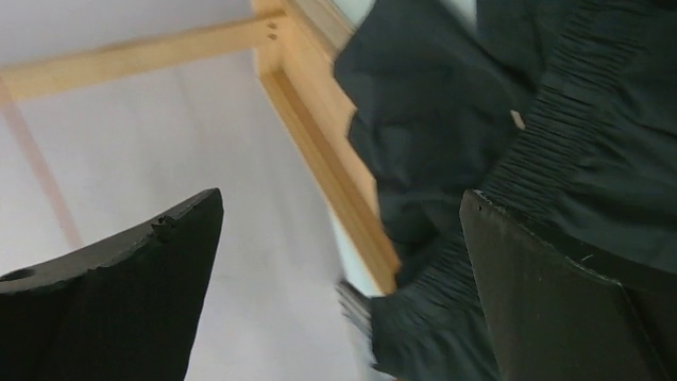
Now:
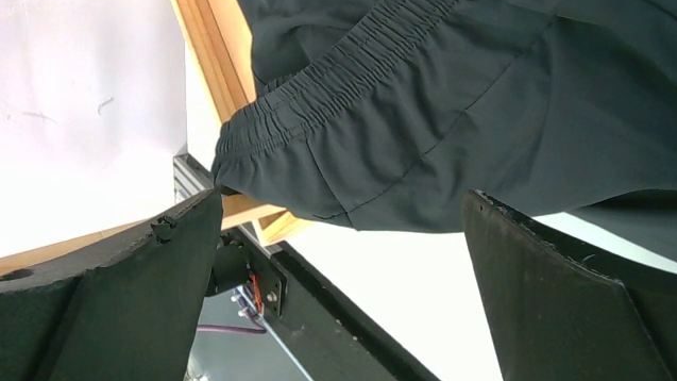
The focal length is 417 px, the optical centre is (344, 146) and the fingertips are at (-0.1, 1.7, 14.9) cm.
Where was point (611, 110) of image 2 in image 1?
out of view
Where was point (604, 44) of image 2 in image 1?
out of view
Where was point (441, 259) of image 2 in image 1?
out of view
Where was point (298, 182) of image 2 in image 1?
[457, 372]
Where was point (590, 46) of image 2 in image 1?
out of view
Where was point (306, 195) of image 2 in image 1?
out of view
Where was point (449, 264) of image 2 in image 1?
out of view
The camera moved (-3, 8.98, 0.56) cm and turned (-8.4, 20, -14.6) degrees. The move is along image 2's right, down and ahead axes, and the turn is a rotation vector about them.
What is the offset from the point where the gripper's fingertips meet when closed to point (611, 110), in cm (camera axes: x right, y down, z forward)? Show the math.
Same point in image 1: out of view, so can't triangulate
Depth by eye: about 19.5 cm
Right of the camera = (x - centre x) * depth / focal length = (611 - 344) * 19.5 / 417 = 12.5 cm
Down from the camera = (y - centre y) * depth / focal length = (110 - 146) * 19.5 / 417 = -1.7 cm
Offset = (right, down, depth) - fingertips = (12.5, -1.7, 19.5) - (-0.1, 1.7, 14.9) = (12.6, -3.4, 4.6) cm
Between the fingers? no
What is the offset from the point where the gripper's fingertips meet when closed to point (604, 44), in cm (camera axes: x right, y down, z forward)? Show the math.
Same point in image 1: out of view, so can't triangulate
Depth by eye: about 20.3 cm
Right of the camera = (x - centre x) * depth / focal length = (604 - 344) * 20.3 / 417 = 12.7 cm
Down from the camera = (y - centre y) * depth / focal length = (44 - 146) * 20.3 / 417 = -5.0 cm
Offset = (right, down, depth) - fingertips = (12.7, -5.0, 20.3) - (-0.1, 1.7, 14.9) = (12.8, -6.7, 5.4) cm
Between the fingers? no
